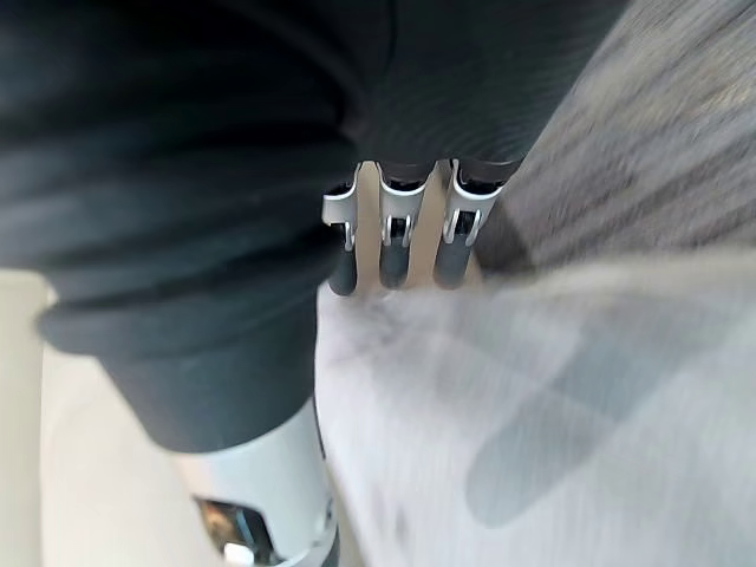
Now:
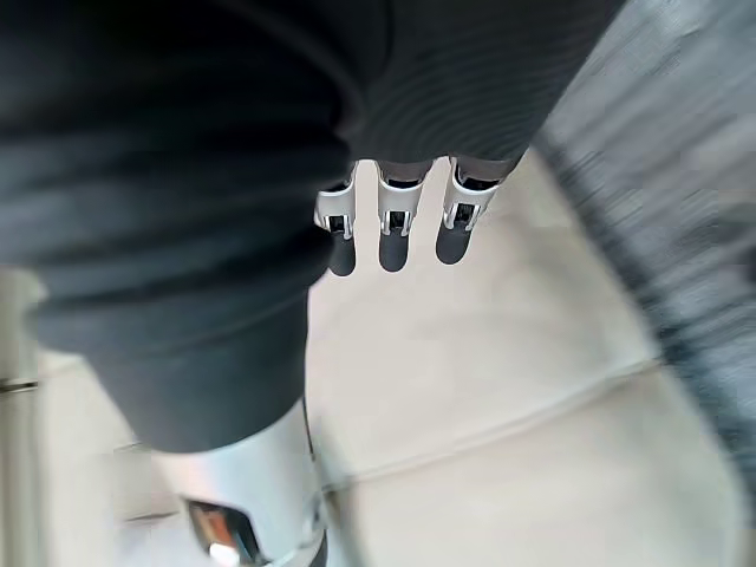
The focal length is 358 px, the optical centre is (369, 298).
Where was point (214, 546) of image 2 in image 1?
on the gripper
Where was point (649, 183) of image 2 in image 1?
hidden
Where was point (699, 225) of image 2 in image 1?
[559, 193]
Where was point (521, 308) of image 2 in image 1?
hidden
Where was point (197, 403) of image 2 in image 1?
on the gripper
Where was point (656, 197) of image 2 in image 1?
hidden
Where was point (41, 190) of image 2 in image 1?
on the gripper
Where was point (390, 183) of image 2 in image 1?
on the gripper
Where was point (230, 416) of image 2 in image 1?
on the gripper
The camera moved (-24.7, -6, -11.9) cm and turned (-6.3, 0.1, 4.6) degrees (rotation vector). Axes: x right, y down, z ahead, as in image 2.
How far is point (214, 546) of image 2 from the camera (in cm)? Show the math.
Same point in image 1: it moves with the camera, so can't triangulate
Depth ≈ 7.4 cm
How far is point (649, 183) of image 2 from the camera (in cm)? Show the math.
Same point in image 1: hidden, so can't triangulate
Depth ≈ 48.9 cm
